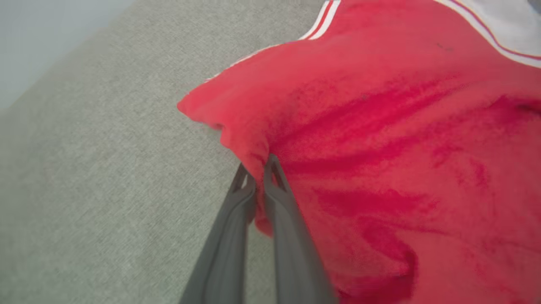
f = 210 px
the surface at (x=176, y=248) range from camera (centimetres): 14
the surface at (x=63, y=275) distance from viewpoint (centimetres): 14
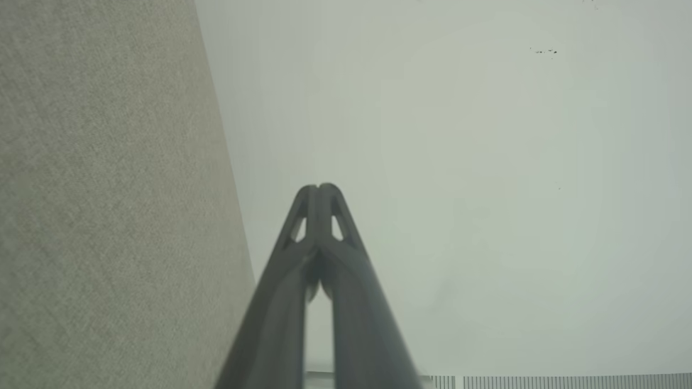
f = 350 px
the surface at (x=6, y=149) range from camera (centimetres): 13
the surface at (x=147, y=355) distance from viewpoint (centimetres): 24
